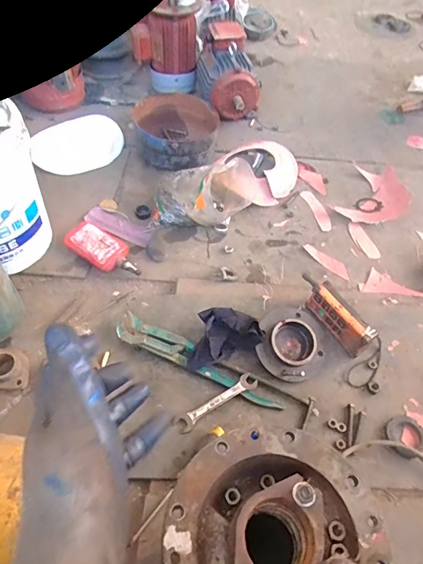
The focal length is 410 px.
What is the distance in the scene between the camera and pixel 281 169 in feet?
3.933

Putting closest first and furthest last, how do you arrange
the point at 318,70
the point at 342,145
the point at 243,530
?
the point at 243,530 < the point at 342,145 < the point at 318,70

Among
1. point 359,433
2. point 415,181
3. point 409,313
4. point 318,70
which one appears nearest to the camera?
point 359,433

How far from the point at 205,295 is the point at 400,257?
51.8cm

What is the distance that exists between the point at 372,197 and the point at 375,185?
64 mm

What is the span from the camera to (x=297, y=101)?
5.011ft

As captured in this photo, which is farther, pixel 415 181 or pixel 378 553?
pixel 415 181

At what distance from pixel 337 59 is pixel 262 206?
994 mm

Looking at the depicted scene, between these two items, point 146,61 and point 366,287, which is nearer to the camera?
point 366,287

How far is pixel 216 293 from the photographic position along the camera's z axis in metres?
0.947

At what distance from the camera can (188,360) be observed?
837 mm

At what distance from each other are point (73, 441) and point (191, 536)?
0.298 m

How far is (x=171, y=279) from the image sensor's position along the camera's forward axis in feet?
3.246

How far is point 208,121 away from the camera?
1.296 meters

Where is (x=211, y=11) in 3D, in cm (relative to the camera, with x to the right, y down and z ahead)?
(-0.1, -101.4, 155.0)

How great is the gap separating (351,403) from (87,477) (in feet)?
2.277

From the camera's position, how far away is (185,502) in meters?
0.465

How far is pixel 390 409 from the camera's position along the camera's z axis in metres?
0.806

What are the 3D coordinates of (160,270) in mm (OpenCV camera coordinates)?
(-123, -28, 1002)

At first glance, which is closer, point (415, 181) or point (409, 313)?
point (409, 313)

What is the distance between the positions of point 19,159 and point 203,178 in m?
0.397

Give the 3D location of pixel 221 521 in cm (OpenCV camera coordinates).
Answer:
(1.1, 27.2, 47.0)

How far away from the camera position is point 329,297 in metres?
0.876
